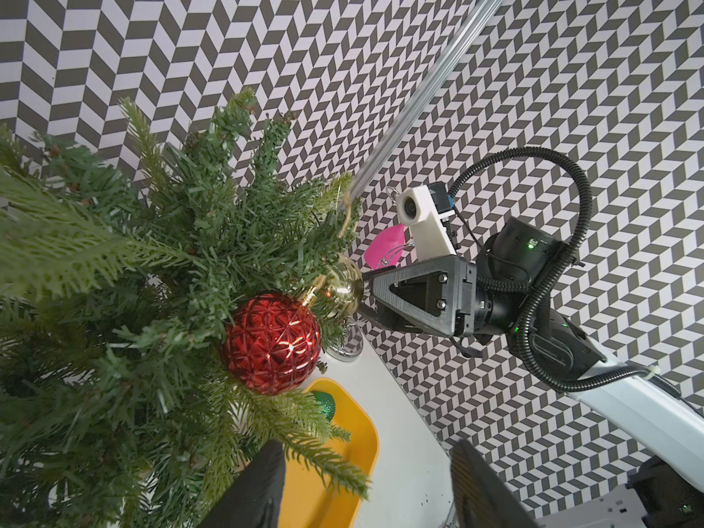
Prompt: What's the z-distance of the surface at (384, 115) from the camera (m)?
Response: Depth: 0.72 meters.

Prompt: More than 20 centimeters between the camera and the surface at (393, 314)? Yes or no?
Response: yes

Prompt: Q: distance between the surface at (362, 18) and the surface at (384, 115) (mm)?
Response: Somewhere around 234 millimeters.

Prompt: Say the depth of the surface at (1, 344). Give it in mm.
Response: I'd say 159 millimeters.

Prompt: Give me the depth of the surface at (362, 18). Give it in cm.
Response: Its depth is about 50 centimeters.

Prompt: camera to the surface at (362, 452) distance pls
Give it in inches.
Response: About 20 inches.

